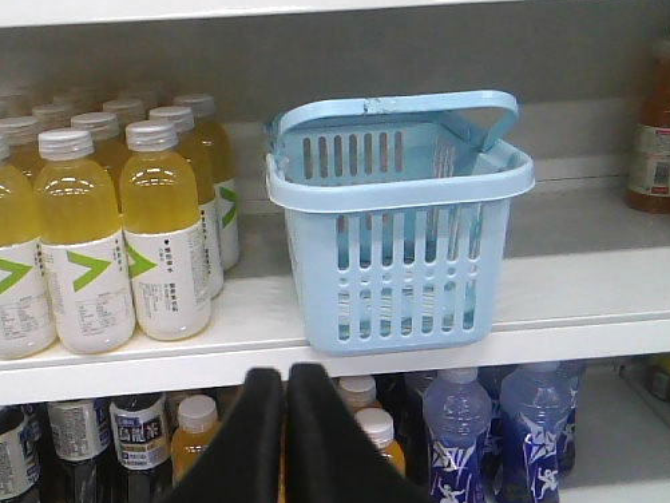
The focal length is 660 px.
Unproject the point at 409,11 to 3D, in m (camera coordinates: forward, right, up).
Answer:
(0.800, 0.089, 0.287)

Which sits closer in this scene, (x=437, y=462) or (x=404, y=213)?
(x=404, y=213)

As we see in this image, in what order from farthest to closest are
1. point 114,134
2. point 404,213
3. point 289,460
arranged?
point 114,134
point 404,213
point 289,460

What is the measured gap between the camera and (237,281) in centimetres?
67.1

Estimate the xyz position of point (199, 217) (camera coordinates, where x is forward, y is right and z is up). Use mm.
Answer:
(551, -114, 29)

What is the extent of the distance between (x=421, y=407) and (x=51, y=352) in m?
0.400

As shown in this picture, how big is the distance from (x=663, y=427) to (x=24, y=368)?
2.627 feet

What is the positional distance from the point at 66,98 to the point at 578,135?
632mm

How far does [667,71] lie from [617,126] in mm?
116

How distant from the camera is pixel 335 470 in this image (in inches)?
3.28

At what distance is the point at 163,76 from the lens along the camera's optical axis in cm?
79.3

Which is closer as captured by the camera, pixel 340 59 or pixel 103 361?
pixel 103 361

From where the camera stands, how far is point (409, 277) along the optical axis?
1.667 feet

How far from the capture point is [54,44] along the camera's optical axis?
0.760m

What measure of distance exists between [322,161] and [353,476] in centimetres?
64.2

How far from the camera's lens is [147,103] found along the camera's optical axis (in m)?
0.661

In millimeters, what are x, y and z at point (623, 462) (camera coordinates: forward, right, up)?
(857, 355, -261)

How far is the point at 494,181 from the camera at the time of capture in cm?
46.7

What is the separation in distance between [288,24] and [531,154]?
1.171 ft

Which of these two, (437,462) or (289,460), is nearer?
(289,460)

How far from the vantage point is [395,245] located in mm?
491

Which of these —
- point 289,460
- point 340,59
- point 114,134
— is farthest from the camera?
point 340,59

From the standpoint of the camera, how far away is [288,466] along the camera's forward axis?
11.0cm
